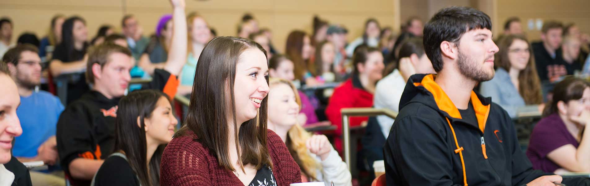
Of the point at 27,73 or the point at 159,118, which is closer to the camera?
the point at 159,118

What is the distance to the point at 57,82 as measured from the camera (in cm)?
493

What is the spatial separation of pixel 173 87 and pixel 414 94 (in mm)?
1415

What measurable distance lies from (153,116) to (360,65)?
2.55 m

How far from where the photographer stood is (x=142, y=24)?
757 centimetres

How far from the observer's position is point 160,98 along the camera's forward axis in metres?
2.38

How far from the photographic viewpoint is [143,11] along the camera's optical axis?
7605mm

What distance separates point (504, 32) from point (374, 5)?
8.25 feet

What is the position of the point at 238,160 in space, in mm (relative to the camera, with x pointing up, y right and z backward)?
(-219, -184, -1649)

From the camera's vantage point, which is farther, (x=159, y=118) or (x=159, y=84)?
(x=159, y=84)

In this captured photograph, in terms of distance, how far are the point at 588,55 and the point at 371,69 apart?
3706 millimetres

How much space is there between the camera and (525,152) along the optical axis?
3111 mm

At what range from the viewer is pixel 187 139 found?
1.56m

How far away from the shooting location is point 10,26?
240 inches

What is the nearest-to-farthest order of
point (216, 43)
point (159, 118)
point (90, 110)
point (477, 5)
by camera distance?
point (216, 43)
point (159, 118)
point (90, 110)
point (477, 5)

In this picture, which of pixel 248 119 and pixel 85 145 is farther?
pixel 85 145

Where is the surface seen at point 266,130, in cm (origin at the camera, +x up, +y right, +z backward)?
(-13, -10, -176)

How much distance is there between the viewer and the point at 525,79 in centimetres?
422

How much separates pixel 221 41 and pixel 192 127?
0.95 ft

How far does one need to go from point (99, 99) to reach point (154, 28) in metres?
5.01

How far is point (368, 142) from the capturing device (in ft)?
11.7

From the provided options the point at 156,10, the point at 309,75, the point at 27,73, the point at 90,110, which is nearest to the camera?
the point at 90,110

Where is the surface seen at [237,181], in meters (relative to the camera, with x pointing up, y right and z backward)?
(-0.28, -0.18, -1.59)
